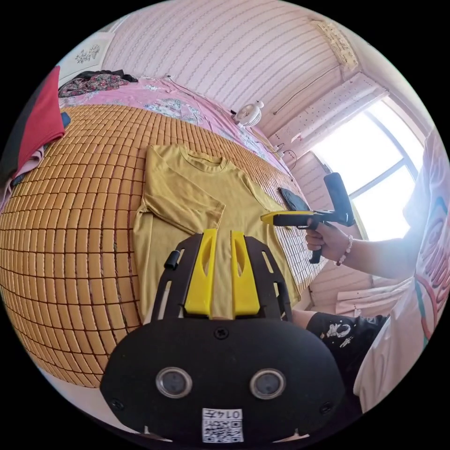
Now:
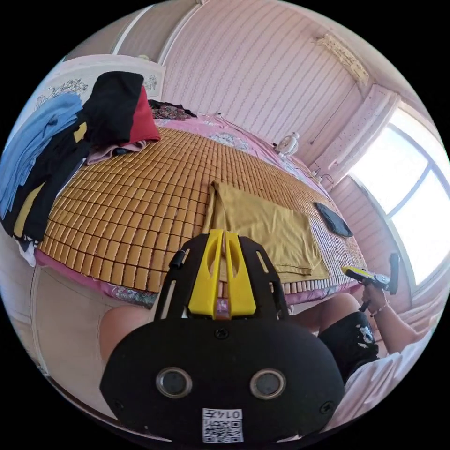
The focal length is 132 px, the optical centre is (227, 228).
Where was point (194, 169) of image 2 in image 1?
[107, 177]
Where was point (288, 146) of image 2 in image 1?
[249, 115]
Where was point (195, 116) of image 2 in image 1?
[136, 81]
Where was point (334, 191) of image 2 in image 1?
[295, 166]
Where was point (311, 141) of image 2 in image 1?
[274, 112]
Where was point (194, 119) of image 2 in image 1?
[132, 85]
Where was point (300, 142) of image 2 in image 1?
[263, 111]
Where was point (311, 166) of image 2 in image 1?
[271, 137]
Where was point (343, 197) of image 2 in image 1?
[303, 173]
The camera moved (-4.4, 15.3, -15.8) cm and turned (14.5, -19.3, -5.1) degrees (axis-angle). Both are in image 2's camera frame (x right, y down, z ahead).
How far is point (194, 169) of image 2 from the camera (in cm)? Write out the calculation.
In image 1: (107, 177)
Lens distortion: too large to triangulate
Estimated depth ≈ 45.4 cm
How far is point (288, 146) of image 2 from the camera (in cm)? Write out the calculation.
In image 1: (249, 115)
Lens distortion: too large to triangulate
Estimated depth ≈ 109.5 cm
